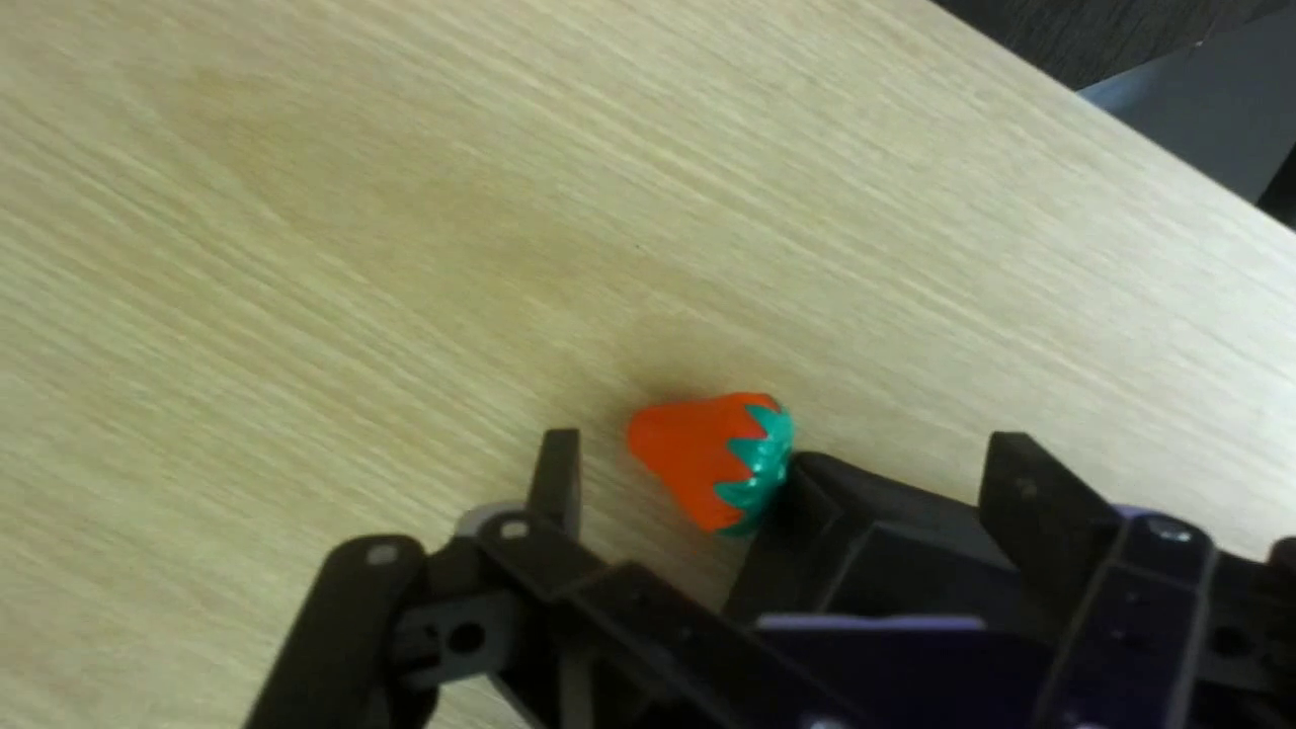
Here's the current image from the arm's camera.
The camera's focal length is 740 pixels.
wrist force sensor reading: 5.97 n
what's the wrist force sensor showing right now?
the wrist force sensor reads 5.97 n.

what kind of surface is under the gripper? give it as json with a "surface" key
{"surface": "light wood-grain tabletop"}

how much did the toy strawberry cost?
can't tell from the photo

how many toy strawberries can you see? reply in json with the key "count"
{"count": 1}

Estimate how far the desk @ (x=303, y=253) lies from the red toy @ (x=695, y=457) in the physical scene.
5.5 inches

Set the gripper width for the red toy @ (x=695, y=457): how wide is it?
1.6 inches

